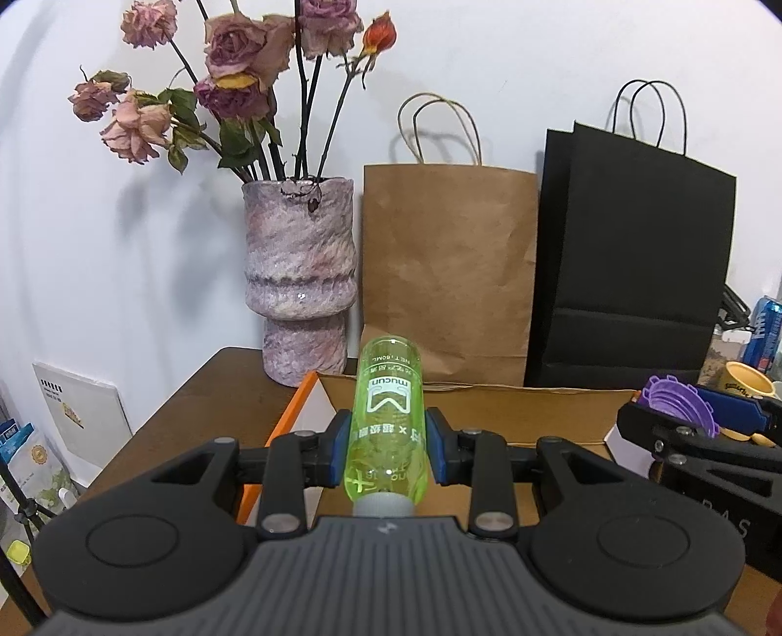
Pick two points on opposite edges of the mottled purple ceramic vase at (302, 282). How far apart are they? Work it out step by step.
True size ~ 12.2 cm
Endpoints: (247, 284), (355, 281)
Size in pixels = sqrt((355 - 247)**2 + (284 - 281)**2) = 108 px
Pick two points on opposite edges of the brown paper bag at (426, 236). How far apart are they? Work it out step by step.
True size ~ 20.3 cm
Endpoints: (362, 234), (535, 242)
Size in pixels = sqrt((535 - 362)**2 + (242 - 234)**2) = 173 px
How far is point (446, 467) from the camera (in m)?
0.10
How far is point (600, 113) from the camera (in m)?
0.36
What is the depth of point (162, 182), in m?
0.46
